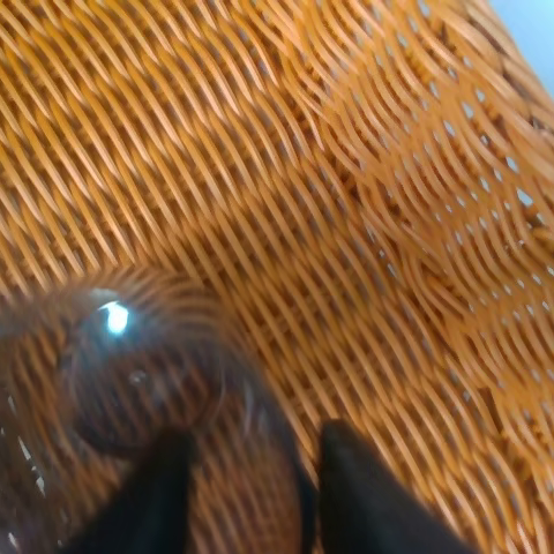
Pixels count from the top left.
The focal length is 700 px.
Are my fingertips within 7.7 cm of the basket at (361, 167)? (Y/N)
N
